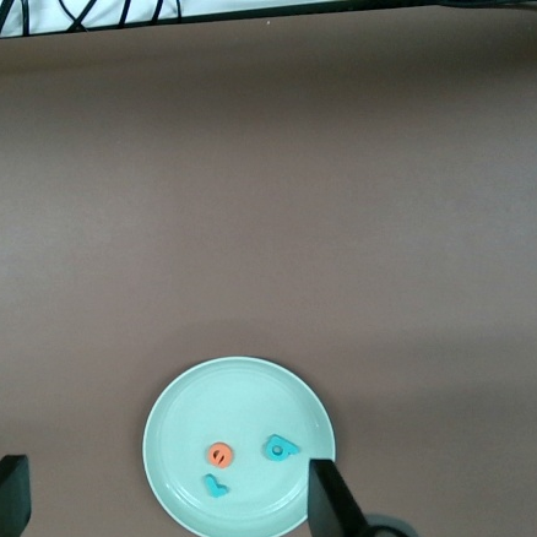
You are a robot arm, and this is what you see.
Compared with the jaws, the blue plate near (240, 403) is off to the right.
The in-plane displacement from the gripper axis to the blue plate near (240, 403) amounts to 2.1 inches right and 3.7 inches down.
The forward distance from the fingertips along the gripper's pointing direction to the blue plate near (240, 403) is 13.1 inches.
